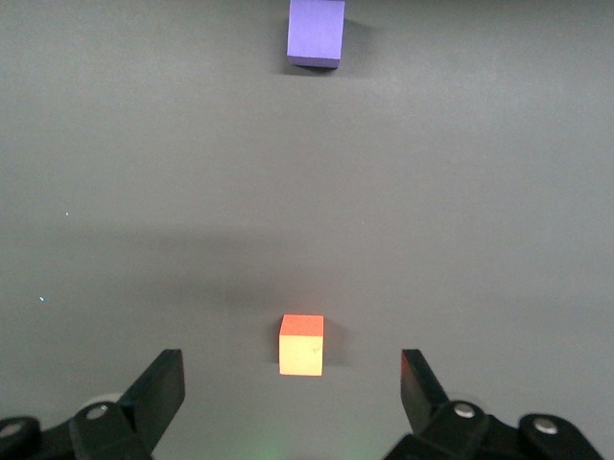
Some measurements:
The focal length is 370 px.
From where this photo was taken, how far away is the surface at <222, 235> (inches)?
21.2
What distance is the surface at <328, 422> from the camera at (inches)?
24.1
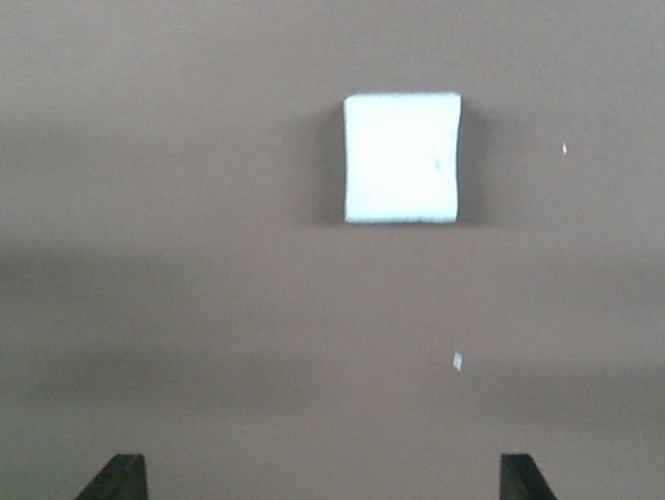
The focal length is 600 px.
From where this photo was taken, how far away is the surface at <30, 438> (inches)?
17.1
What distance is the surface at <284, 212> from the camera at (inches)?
14.8
